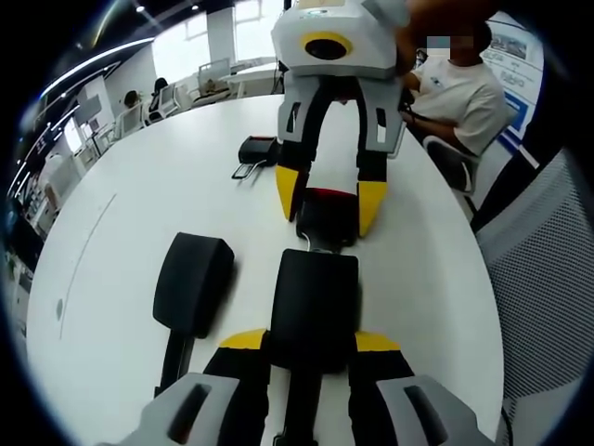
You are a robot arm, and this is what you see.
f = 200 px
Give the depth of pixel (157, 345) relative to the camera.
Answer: 0.107 m
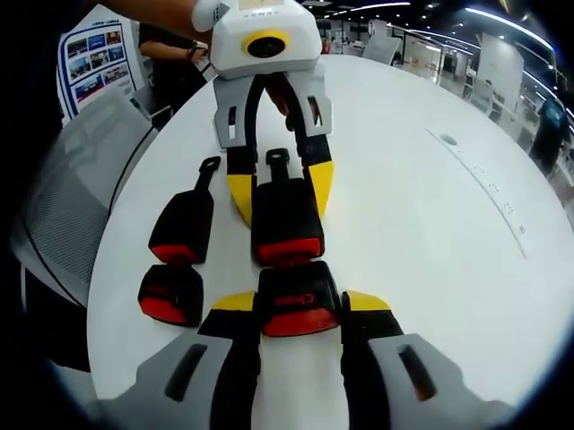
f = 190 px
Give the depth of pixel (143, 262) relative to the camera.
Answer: 0.147 m
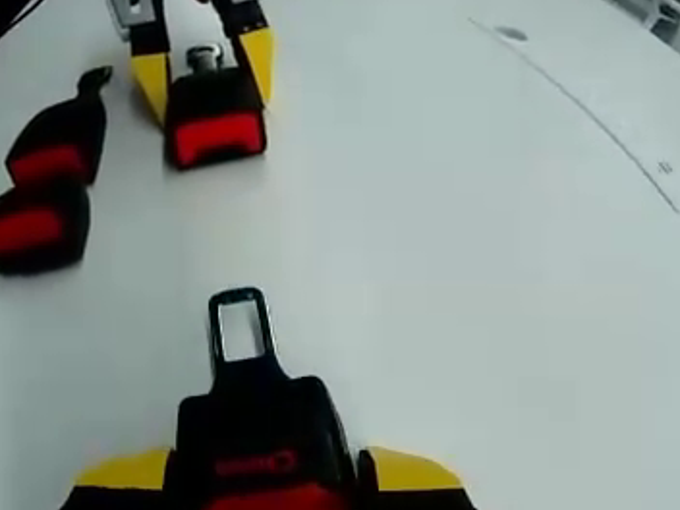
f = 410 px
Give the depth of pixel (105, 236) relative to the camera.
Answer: 0.174 m
